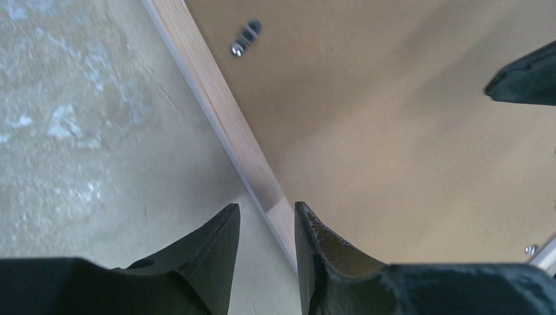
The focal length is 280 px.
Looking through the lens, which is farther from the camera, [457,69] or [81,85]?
[457,69]

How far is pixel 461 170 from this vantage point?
23.9 centimetres

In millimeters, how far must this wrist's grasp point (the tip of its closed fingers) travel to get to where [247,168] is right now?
26

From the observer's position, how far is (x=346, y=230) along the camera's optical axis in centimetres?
20.0

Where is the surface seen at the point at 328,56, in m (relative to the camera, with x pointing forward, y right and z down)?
(0.179, 0.030, -0.066)

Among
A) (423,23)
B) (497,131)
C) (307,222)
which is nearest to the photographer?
(307,222)

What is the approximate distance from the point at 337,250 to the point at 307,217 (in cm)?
3.3

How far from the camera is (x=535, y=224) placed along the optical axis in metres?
0.30

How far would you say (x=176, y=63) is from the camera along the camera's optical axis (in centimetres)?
14.5

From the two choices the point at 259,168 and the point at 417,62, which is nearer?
the point at 259,168

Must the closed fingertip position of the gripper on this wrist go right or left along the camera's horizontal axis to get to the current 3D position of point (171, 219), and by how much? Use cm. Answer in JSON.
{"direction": "left", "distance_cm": 5.6}

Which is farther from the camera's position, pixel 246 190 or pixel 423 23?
pixel 423 23

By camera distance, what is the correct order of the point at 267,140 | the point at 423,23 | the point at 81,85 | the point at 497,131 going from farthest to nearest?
1. the point at 497,131
2. the point at 423,23
3. the point at 267,140
4. the point at 81,85

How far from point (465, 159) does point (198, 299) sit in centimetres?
25.2

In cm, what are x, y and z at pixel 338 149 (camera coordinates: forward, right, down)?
(19.2, 3.8, -0.7)

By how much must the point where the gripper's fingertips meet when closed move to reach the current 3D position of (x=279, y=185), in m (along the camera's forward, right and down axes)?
(0.027, 0.006, -0.009)

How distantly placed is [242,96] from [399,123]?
0.12m

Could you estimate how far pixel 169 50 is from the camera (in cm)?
14.3

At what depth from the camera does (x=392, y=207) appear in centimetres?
21.4

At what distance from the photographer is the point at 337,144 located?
0.19 meters

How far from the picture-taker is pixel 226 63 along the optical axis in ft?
0.51

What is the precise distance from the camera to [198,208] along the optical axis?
0.542ft

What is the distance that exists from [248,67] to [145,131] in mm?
66

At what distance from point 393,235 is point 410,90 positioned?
0.11m

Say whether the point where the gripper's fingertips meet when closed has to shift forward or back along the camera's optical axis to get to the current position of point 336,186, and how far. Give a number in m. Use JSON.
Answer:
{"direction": "forward", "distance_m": 0.044}

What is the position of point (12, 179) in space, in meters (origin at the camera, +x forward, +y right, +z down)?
(0.130, -0.125, 0.009)

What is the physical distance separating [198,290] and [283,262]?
137 mm
